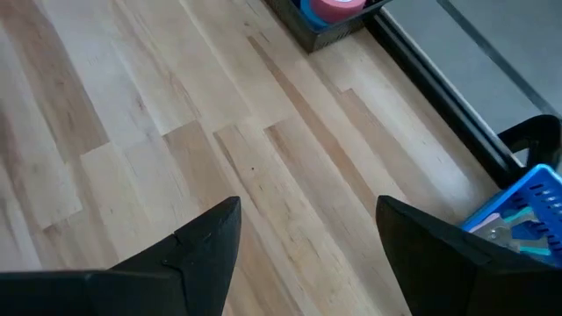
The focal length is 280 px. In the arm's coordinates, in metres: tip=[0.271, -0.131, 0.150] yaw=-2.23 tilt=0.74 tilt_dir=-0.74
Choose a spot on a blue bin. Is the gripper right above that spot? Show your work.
Blue bin: pixel (536, 192)
Where the gripper would land: (285, 243)
Offset right in the picture ~ 0.232 m
Offset up in the picture ~ 0.043 m
Picture right, in the arm's axes = (cos(yaw), sin(yaw)) = (cos(-2.23), sin(-2.23)) = (-0.612, -0.790)
Picture up, in the arm's axes = (-sin(yaw), cos(yaw)) = (0.790, -0.612)
Move = offset right * picture right + offset up * picture up = 0.232 * (-0.612, -0.790) + 0.043 * (0.790, -0.612) = (-0.108, -0.210) m
Goal = tip + move = (0.271, -0.131) + (-0.108, -0.210) = (0.163, -0.341) m
Distance to move = sqrt((-0.108)**2 + (-0.210)**2) = 0.236 m
Lined up (within 0.02 m)? 0.236 >= 0.02, so no
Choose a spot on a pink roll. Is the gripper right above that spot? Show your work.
Pink roll: pixel (328, 12)
Where the gripper would land: (285, 243)
Offset right in the picture ~ 0.044 m
Offset up in the picture ~ 0.235 m
Picture right, in the arm's axes = (cos(yaw), sin(yaw)) = (cos(-2.23), sin(-2.23)) = (-0.612, -0.790)
Picture up, in the arm's axes = (-sin(yaw), cos(yaw)) = (0.790, -0.612)
Move = offset right * picture right + offset up * picture up = 0.044 * (-0.612, -0.790) + 0.235 * (0.790, -0.612) = (0.159, -0.179) m
Goal = tip + move = (0.271, -0.131) + (0.159, -0.179) = (0.430, -0.310) m
Distance to move = sqrt(0.159**2 + (-0.179)**2) = 0.239 m
Lined up (within 0.02 m)? 0.239 >= 0.02, so no
